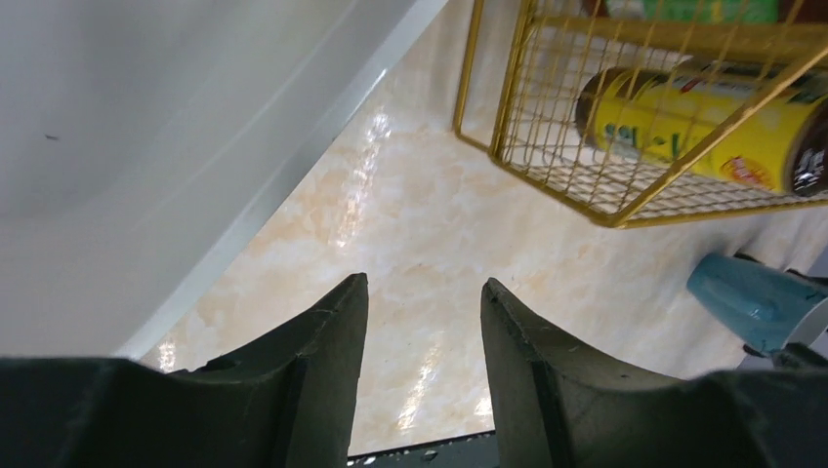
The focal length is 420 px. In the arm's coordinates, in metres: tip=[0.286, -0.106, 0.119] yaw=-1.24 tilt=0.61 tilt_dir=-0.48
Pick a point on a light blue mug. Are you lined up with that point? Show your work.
Light blue mug: at (768, 304)
Spot straight below the gripper: (335, 194)
Error right in the image ~ 0.374 m
Error up in the image ~ -0.146 m
Image right, in the arm's axes = (cos(yaw), sin(yaw)) = (cos(-1.24), sin(-1.24)) = (0.325, -0.946)
Image up, in the arm's axes = (-sin(yaw), cos(yaw)) = (0.946, 0.325)
Move = error right * image right + error up * image up = 0.374 * (0.325, -0.946) + (-0.146) * (0.946, 0.325) = (-0.017, -0.401) m
Goal = tip + move = (0.286, -0.106) + (-0.017, -0.401) = (0.269, -0.507) m
Length of the move = sqrt((-0.017)**2 + (-0.401)**2) = 0.401 m
Lined up (within 0.02 m)? 0.401 >= 0.02, so no
